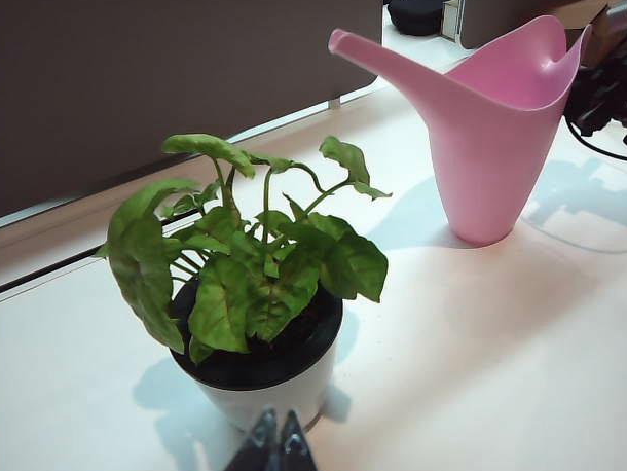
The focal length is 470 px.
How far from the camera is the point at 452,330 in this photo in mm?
477

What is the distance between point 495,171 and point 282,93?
0.433 metres

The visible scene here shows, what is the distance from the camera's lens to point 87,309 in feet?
1.773

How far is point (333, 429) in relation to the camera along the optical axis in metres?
0.410

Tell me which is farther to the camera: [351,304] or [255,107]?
[255,107]

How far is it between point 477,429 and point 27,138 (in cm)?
61.2

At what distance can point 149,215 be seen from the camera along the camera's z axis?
0.211m

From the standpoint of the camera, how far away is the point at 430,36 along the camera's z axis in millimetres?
1096

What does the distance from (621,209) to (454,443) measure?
1.326ft

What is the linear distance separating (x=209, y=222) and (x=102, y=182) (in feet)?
1.590

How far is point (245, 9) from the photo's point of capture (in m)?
0.659

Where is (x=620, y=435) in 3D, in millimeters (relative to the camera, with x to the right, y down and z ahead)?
(258, 168, 384)

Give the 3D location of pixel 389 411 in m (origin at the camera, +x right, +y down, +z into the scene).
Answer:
(0.068, 0.159, 0.417)

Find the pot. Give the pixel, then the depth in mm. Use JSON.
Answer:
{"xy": [261, 388], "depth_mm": 308}

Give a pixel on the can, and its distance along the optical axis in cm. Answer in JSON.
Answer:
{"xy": [492, 146], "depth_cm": 42.3}

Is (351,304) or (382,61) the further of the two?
(351,304)

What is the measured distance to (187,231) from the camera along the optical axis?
0.966ft

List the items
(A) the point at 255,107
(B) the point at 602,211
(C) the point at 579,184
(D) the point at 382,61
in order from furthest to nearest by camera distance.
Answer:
(A) the point at 255,107, (C) the point at 579,184, (B) the point at 602,211, (D) the point at 382,61

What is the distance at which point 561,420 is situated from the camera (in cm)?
39.9
